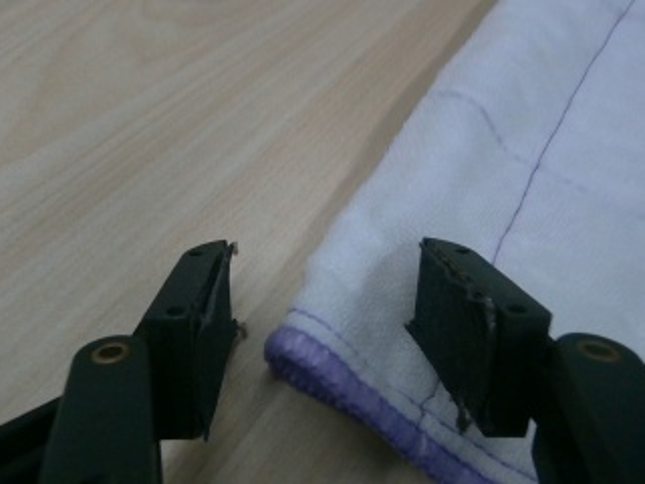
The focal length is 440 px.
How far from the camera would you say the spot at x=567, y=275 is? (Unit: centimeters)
Around 11.5 cm.

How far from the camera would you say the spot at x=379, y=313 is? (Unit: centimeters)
Around 9.2 cm.

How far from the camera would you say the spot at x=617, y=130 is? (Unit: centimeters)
Around 15.2 cm.

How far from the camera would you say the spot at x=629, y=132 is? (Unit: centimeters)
Around 15.3 cm.

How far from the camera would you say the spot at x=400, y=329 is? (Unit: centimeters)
Around 9.3 cm.

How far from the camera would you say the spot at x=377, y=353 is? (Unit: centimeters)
Around 9.4 cm.

